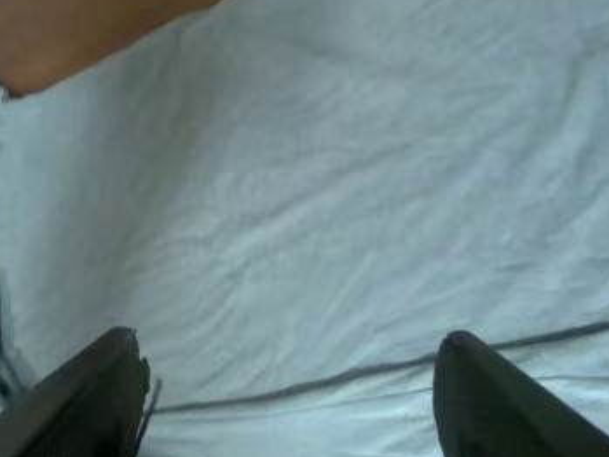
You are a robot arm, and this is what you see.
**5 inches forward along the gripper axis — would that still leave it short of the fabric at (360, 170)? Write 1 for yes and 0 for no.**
1

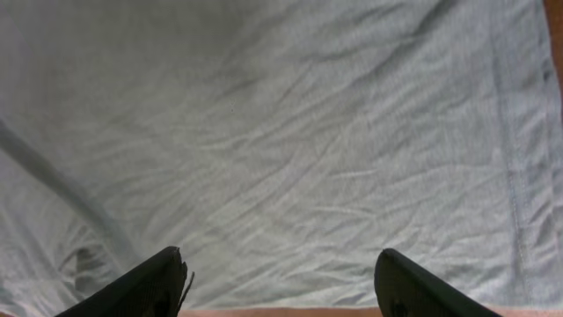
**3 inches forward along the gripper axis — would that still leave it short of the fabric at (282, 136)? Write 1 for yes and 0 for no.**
1

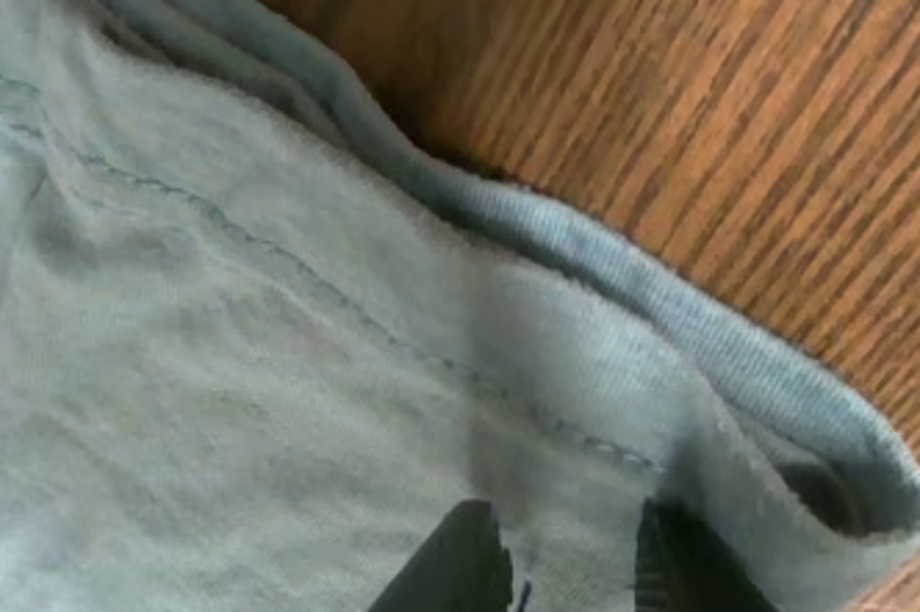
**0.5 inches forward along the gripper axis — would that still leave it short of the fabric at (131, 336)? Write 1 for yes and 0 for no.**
1

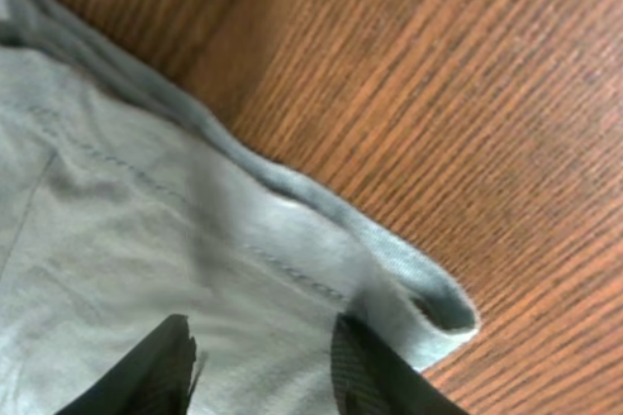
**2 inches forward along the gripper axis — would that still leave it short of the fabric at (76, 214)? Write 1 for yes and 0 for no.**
0

